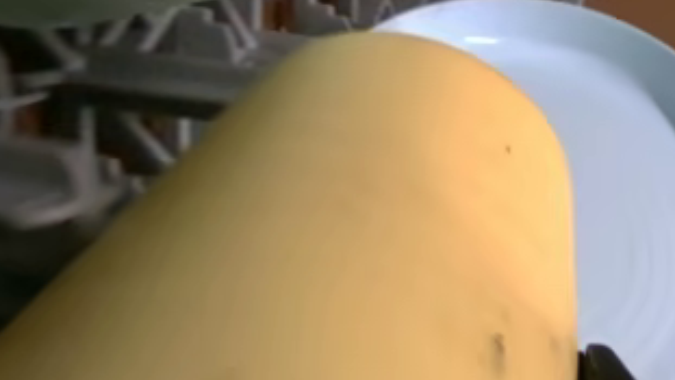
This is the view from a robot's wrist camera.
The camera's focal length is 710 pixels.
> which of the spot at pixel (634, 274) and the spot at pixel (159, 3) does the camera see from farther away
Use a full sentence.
Seen from the camera, of the spot at pixel (634, 274) and the spot at pixel (159, 3) the further one is the spot at pixel (634, 274).
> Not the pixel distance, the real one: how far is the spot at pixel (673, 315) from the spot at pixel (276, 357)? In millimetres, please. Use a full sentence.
The vector from the spot at pixel (673, 315) to the spot at pixel (276, 357) has a length of 201mm.
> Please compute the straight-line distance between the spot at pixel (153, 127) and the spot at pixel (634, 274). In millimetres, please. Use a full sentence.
The distance of the spot at pixel (153, 127) from the spot at pixel (634, 274) is about 164mm.
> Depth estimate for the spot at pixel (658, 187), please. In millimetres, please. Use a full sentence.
As far as I can tell, the spot at pixel (658, 187) is 246mm from the camera.
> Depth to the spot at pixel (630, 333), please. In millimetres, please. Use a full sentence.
The distance between the lens and the spot at pixel (630, 333) is 228mm.
